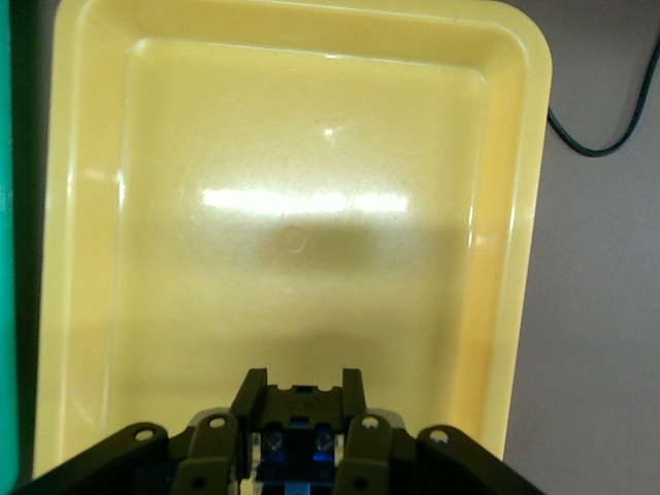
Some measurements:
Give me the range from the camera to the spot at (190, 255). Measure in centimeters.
It's 24.3 cm away.

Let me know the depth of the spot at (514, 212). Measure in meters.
Approximately 0.216 m.

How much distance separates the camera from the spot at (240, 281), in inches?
9.6 in, roughly.

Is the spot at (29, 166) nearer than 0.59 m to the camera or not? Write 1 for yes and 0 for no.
1

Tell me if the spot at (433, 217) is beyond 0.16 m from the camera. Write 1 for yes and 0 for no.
1

